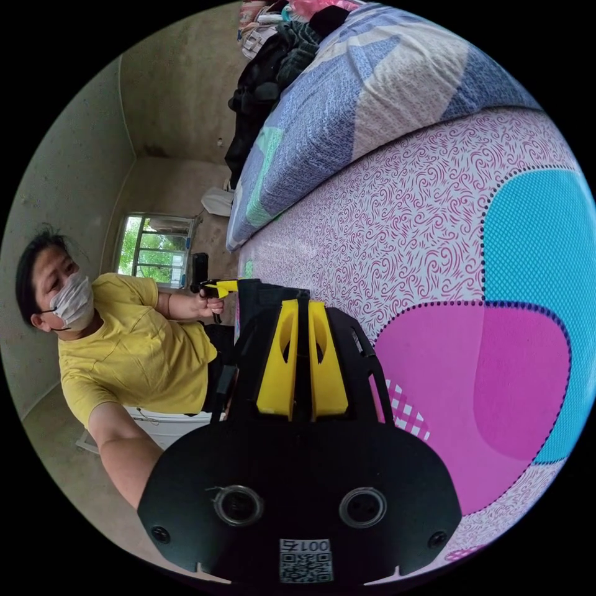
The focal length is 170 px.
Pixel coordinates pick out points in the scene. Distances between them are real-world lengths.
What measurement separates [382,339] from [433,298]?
0.149 ft

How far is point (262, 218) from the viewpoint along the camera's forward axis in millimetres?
310

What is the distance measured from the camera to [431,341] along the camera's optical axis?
0.272 feet

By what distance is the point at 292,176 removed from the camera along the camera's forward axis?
165 millimetres

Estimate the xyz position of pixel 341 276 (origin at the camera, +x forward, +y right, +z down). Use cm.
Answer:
(15.6, 3.8, -2.5)

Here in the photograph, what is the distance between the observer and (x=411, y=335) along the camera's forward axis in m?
0.095

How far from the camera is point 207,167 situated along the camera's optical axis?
229.5 cm

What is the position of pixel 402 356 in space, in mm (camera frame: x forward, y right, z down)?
(99, 66, 34)

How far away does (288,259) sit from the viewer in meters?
0.262

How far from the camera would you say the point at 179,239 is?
8.220ft

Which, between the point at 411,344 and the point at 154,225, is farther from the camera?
the point at 154,225

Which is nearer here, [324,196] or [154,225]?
[324,196]

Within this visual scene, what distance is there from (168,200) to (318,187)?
3.438 meters

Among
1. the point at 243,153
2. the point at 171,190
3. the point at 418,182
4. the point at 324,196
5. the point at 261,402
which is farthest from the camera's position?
the point at 171,190

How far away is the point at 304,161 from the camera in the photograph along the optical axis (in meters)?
0.138

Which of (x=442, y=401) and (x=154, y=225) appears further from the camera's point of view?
(x=154, y=225)

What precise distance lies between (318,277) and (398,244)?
9.7cm

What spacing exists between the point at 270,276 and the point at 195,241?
2973 millimetres

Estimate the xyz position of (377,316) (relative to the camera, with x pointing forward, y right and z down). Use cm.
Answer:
(12.0, 5.6, 0.9)

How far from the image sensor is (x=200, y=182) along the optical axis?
7.609ft

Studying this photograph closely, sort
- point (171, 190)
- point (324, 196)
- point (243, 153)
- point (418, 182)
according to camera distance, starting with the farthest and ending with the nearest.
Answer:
point (171, 190) → point (243, 153) → point (324, 196) → point (418, 182)

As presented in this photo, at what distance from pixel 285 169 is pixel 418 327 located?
0.196m

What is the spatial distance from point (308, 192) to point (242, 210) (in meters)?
0.212
